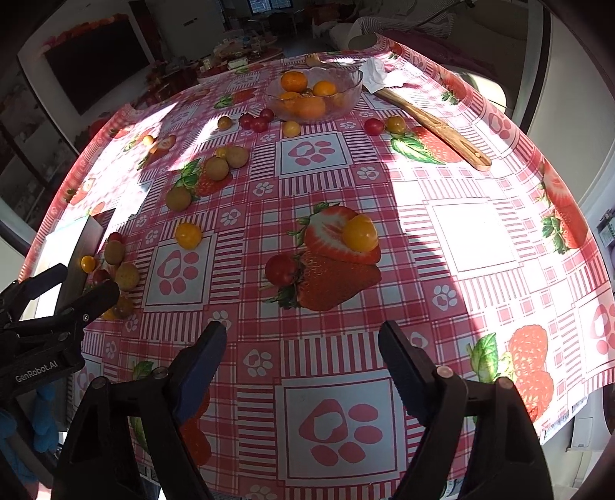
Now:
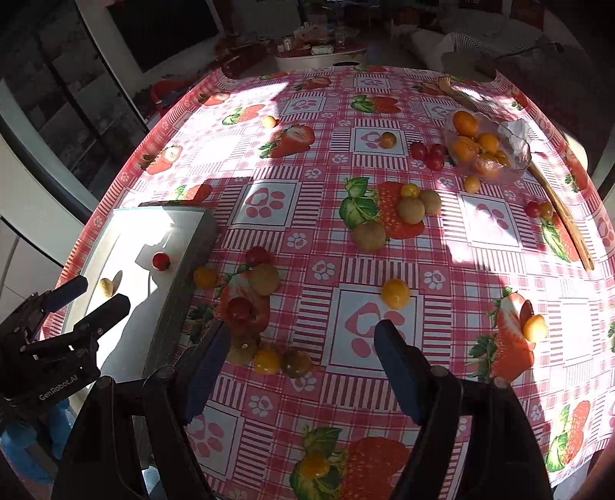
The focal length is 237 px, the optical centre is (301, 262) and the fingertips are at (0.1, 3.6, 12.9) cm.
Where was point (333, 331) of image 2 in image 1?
[149, 279]
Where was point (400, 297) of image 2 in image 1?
[186, 235]
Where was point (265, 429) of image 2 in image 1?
[113, 370]
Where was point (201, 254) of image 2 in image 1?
[87, 249]
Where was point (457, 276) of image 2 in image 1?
[254, 208]
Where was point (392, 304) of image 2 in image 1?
[187, 246]
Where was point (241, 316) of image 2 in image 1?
[98, 282]
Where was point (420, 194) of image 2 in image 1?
[226, 153]
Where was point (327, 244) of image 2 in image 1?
[157, 217]
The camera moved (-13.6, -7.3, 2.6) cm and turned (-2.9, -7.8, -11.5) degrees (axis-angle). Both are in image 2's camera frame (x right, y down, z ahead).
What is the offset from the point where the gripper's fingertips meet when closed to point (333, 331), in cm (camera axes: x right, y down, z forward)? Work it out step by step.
Match in image 1: (149, 279)
Lens distortion: too large to triangulate
Depth by eye ≈ 17.6 cm
Right of the camera ≈ 2.4 cm
Down from the camera ≈ 5.3 cm
From the fingertips = (right, down, depth) - fingertips = (2.4, 5.3, 17.6) - (0.1, 3.6, 12.9) = (2.3, 1.7, 4.7) cm
Would closing now pinch that exact spot? no
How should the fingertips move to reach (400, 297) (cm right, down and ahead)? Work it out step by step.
Match in image 1: (186, 235)
Lens distortion: too large to triangulate
Depth by eye ≈ 16.1 cm
Right of the camera ≈ 7.2 cm
Down from the camera ≈ 2.5 cm
From the fingertips = (right, down, depth) - fingertips = (7.2, 2.5, 16.1) - (0.1, 3.6, 12.9) = (7.1, -1.1, 3.2) cm
Would closing now pinch that exact spot? no
